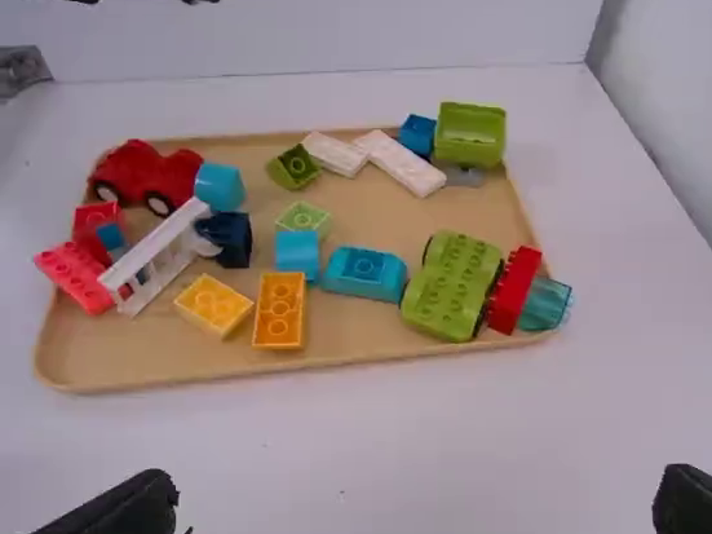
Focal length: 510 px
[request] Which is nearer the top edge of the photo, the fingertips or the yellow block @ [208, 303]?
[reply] the yellow block @ [208, 303]
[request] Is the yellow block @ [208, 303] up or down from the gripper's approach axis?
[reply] down
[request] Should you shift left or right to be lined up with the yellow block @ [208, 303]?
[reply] left
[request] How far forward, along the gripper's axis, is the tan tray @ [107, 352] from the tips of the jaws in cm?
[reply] 23.7 cm
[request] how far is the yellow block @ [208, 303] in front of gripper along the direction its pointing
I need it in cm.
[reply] 25.6 cm
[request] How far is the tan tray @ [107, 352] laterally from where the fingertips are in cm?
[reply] left by 22.0 cm
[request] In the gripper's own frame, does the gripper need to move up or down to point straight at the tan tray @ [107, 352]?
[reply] down
